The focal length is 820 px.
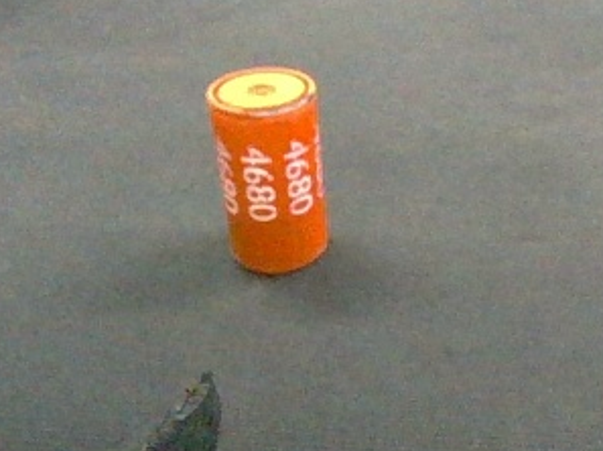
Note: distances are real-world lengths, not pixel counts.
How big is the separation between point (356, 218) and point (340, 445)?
0.493ft

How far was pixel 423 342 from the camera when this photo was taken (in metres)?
0.328

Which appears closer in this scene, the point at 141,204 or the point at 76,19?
the point at 141,204

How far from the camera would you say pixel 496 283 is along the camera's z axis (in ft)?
1.172

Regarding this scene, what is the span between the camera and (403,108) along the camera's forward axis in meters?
0.541

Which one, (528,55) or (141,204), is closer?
(141,204)

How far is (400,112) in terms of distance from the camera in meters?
0.537

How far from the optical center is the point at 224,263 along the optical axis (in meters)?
0.389

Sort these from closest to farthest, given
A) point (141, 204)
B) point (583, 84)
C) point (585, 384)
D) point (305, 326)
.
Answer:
point (585, 384), point (305, 326), point (141, 204), point (583, 84)

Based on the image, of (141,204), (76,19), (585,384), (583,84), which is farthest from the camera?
(76,19)

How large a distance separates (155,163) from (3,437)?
0.690 feet

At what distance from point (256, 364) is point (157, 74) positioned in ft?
1.141

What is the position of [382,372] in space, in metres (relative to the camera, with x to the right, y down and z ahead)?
(0.032, 0.057, 0.315)

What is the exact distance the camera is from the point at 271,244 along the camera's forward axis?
14.46 inches

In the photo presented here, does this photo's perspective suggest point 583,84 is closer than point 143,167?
No

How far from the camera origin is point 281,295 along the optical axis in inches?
14.27

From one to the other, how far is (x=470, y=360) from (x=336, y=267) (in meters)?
0.087

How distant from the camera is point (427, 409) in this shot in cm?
29.6

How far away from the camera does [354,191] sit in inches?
17.27

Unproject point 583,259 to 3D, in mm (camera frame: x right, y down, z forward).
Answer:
(132, 16, 368)

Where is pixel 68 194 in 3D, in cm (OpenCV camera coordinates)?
(-12.1, -1.6, 45.9)

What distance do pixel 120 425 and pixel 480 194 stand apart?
221 mm

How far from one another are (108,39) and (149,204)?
0.998 feet
